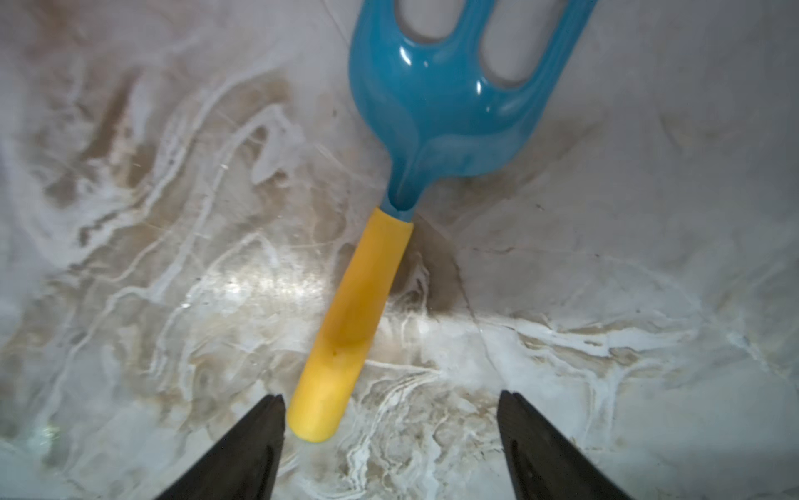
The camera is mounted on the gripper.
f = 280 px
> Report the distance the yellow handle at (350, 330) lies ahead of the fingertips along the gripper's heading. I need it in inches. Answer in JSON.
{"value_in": 0.8}
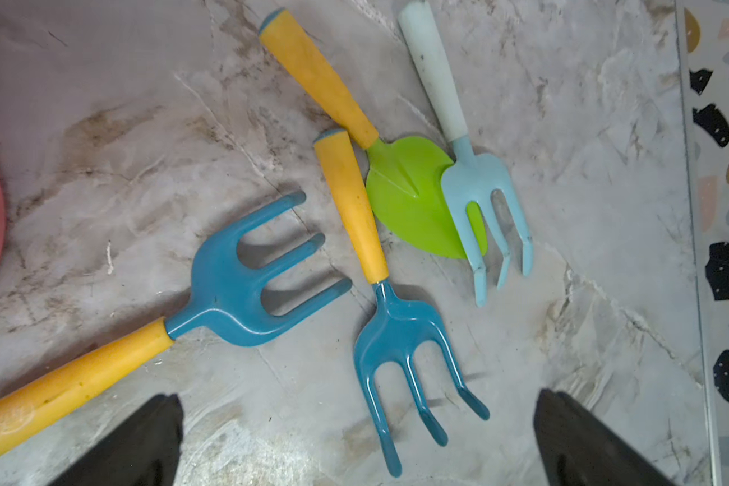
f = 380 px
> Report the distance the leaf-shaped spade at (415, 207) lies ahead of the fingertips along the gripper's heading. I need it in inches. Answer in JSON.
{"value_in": 7.3}
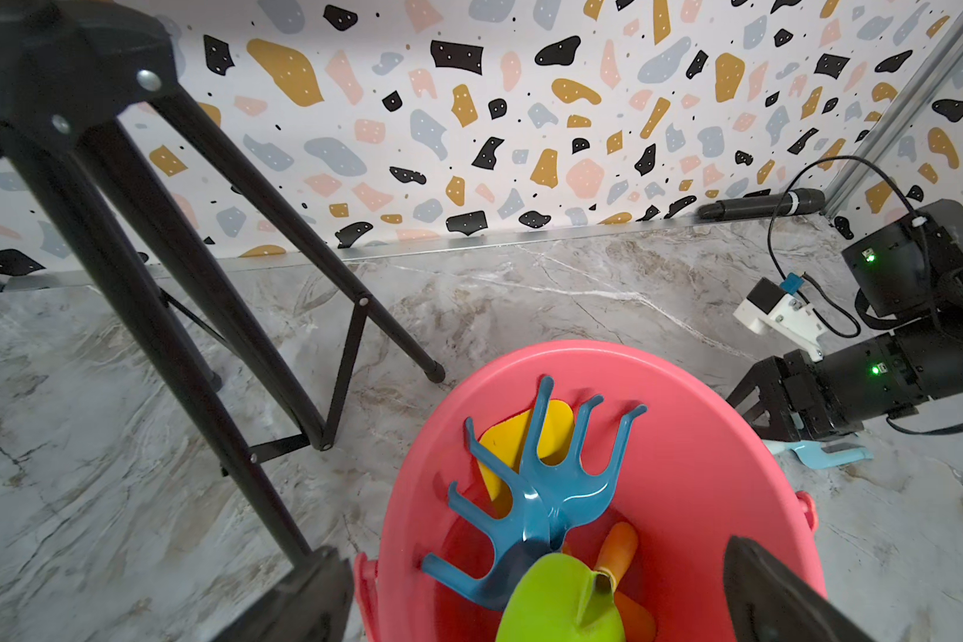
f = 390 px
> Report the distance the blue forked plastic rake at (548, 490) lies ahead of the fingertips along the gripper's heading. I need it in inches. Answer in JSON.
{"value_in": 5.0}
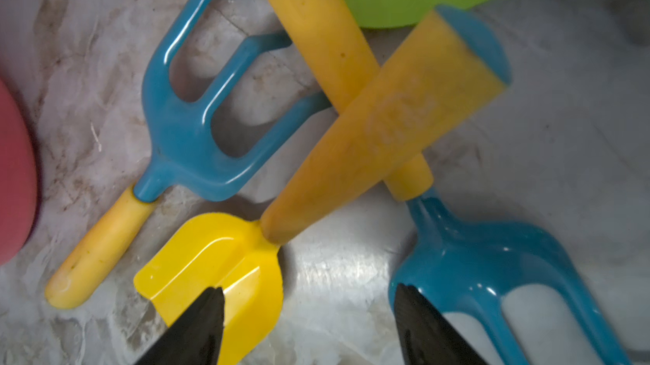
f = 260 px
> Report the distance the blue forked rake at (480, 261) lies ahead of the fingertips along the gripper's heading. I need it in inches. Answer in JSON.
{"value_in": 0.6}
